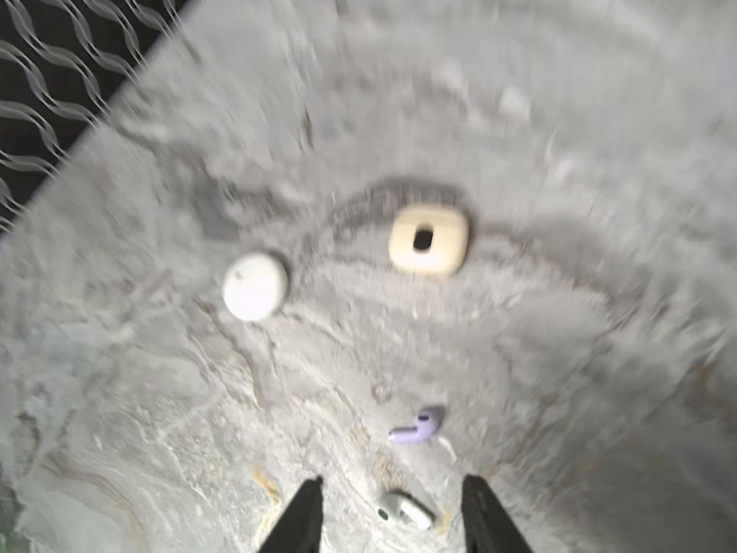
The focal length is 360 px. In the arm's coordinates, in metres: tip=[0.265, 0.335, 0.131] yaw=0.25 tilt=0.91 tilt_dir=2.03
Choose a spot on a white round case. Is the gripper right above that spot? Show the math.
White round case: at (255, 287)
Where the gripper would land: (444, 479)
Offset right in the image ≈ -0.127 m
Offset up in the image ≈ 0.119 m
Image right, in the arm's axes = (cos(yaw), sin(yaw)) = (cos(0.25), sin(0.25)) = (0.969, 0.247)
Image up, in the arm's axes = (-sin(yaw), cos(yaw)) = (-0.247, 0.969)
Move = offset right × image right + offset up × image up = -0.127 × (0.969, 0.247) + 0.119 × (-0.247, 0.969) = (-0.152, 0.084) m
New position = tip + move = (0.265, 0.335) + (-0.152, 0.084) = (0.113, 0.419) m
Length of the move = √((-0.152)² + 0.084²) = 0.174 m
Lined up (within 0.02 m)? 0.174 ≥ 0.02, so no
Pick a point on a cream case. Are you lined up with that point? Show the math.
Cream case: at (428, 240)
Where the gripper would land: (444, 479)
Offset right in the image ≈ 0.001 m
Offset up in the image ≈ 0.134 m
Image right, in the arm's axes = (cos(yaw), sin(yaw)) = (cos(0.25), sin(0.25)) = (0.969, 0.247)
Image up, in the arm's axes = (-sin(yaw), cos(yaw)) = (-0.247, 0.969)
Move = offset right × image right + offset up × image up = 0.001 × (0.969, 0.247) + 0.134 × (-0.247, 0.969) = (-0.032, 0.130) m
New position = tip + move = (0.265, 0.335) + (-0.032, 0.130) = (0.233, 0.465) m
Length of the move = √((-0.032)² + 0.130²) = 0.134 m
Lined up (within 0.02 m)? 0.134 ≥ 0.02, so no
